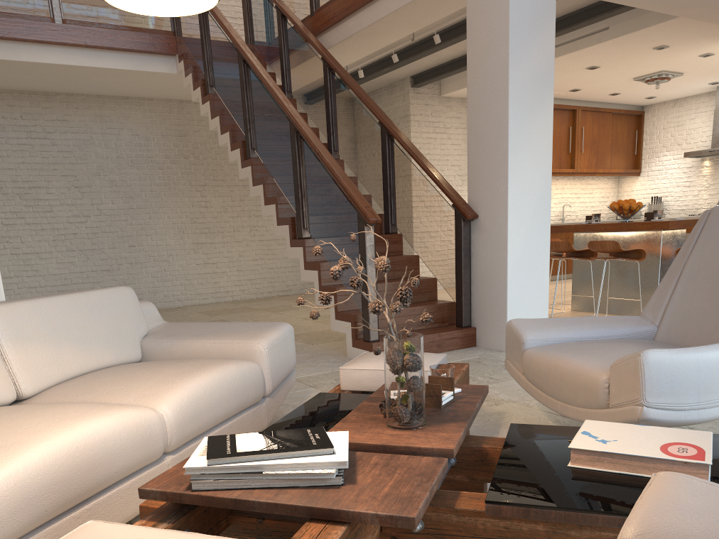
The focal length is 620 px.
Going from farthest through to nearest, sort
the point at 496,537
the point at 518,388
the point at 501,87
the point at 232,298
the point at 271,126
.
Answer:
the point at 232,298 → the point at 271,126 → the point at 501,87 → the point at 518,388 → the point at 496,537

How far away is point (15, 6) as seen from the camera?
275 inches

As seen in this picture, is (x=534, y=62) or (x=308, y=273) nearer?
(x=534, y=62)

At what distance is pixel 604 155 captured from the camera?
11000 mm

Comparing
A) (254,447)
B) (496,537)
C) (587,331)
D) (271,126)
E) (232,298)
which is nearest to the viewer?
(496,537)

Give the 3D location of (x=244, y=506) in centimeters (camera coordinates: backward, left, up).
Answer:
(-135, 26, -54)

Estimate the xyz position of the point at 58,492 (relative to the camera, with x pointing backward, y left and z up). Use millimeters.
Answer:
(-1692, 864, -631)

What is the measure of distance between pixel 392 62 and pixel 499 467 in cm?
737

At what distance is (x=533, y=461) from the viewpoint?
5.25ft

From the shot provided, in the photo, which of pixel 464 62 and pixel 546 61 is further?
pixel 464 62

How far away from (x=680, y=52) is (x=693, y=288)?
244 inches

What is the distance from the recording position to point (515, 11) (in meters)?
4.63

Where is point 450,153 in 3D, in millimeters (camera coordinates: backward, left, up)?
(-9822, -1366, 1705)

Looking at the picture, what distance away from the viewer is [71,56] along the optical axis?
727 cm

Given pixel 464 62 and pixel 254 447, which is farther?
pixel 464 62

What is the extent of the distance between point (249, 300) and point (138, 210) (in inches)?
78.7

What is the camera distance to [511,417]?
310 cm

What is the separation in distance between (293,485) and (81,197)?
816 cm

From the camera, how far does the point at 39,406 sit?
213cm

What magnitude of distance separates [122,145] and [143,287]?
75.6 inches

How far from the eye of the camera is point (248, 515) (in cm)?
162

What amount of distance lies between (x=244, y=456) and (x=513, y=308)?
363 centimetres

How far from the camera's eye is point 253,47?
8210 millimetres
